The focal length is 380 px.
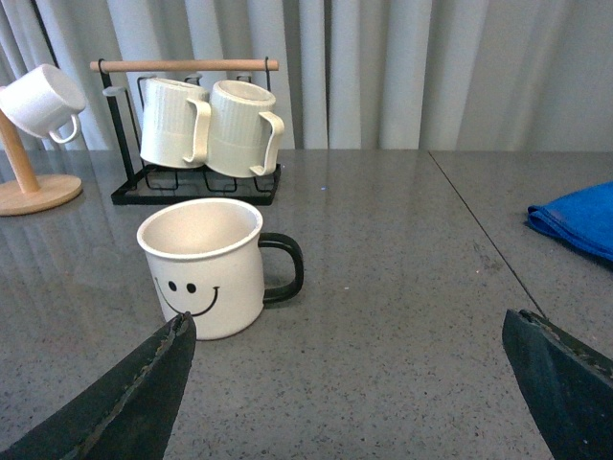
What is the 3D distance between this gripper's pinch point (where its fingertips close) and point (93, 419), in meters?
0.058

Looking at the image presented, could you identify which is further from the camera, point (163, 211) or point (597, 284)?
point (597, 284)

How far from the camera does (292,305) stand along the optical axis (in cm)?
34.7

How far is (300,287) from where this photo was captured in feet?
1.130

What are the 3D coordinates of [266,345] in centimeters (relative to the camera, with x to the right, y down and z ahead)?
(-3.2, 8.9, 30.5)

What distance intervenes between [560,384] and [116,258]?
0.429 metres

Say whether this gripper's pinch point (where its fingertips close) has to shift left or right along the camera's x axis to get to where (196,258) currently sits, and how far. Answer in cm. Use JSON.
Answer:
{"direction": "left", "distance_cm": 8.4}

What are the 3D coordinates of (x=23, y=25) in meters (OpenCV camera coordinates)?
(-0.482, -0.355, 0.643)

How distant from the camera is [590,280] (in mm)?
371

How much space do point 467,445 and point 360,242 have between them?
243 millimetres

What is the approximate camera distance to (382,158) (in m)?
0.689

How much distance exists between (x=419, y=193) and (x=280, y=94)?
0.327 meters

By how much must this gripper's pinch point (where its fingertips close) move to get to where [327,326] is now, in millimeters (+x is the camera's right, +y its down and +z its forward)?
(9, 55, 222)

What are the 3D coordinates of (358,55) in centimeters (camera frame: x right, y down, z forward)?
(9.0, -31.3, 66.2)

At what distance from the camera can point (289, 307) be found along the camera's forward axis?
34.5cm

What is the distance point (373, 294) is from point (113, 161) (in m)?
0.577

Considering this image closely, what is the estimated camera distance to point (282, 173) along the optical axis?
63.4cm

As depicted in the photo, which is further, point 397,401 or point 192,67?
point 192,67

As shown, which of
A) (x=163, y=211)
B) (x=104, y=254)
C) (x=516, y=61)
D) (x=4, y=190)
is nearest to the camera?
(x=163, y=211)

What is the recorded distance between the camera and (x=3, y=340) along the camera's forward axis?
311mm

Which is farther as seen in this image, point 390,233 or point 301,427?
point 390,233

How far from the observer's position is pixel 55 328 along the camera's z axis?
322 mm

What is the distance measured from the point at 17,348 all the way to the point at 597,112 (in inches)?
36.91

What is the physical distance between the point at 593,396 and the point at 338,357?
231 mm

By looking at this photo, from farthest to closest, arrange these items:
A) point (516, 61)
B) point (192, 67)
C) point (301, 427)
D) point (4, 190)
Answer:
1. point (516, 61)
2. point (4, 190)
3. point (192, 67)
4. point (301, 427)

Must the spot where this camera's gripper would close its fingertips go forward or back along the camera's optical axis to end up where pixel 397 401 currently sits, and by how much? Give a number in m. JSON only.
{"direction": "forward", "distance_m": 0.157}

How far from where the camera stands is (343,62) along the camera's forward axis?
66.8cm
